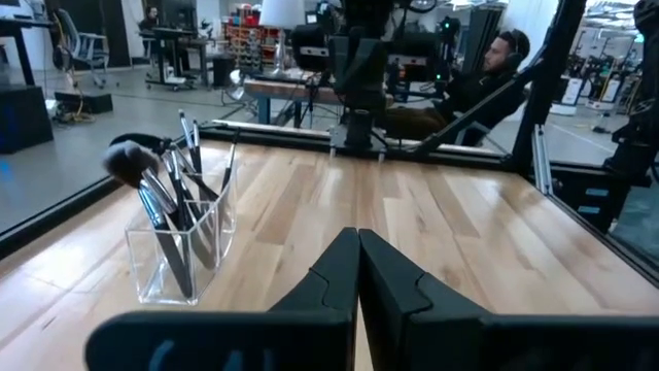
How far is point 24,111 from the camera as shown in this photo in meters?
2.555

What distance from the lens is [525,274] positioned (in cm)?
39.5

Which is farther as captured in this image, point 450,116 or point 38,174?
point 38,174

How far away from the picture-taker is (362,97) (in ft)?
2.256

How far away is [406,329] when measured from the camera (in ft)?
0.200

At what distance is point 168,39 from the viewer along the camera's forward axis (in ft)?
14.937

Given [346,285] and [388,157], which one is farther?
[388,157]

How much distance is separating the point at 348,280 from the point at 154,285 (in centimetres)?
31.8

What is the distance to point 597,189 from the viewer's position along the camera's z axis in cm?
73.2

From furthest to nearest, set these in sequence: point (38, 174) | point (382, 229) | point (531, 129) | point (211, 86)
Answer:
point (211, 86), point (38, 174), point (531, 129), point (382, 229)

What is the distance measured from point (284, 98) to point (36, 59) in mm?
3472

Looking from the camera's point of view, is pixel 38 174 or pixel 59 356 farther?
pixel 38 174

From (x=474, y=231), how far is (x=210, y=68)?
5.199m

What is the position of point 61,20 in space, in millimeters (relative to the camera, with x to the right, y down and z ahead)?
(-2890, -1805, 3527)

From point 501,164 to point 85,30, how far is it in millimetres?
4805

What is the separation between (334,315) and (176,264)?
0.305m

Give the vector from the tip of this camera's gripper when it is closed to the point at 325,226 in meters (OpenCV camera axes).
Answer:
(-0.018, 0.032, 0.350)

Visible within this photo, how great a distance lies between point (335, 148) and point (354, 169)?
8.6 centimetres

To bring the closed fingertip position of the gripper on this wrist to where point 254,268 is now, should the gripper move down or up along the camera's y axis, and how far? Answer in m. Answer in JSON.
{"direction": "down", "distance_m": 0.067}

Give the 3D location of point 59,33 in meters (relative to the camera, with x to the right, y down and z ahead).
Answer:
(-2.919, -1.666, 3.534)

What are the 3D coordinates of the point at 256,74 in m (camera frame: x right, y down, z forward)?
(-0.416, -0.635, 1.848)

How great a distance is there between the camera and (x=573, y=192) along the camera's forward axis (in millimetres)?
732

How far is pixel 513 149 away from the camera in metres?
0.726

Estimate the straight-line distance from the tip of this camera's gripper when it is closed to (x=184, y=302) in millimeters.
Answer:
261

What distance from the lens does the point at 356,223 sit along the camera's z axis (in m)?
0.473

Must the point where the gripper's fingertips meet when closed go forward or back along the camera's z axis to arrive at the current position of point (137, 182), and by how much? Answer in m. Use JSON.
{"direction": "forward", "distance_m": 0.186}

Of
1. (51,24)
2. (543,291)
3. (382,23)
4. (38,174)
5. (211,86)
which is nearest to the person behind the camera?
(543,291)
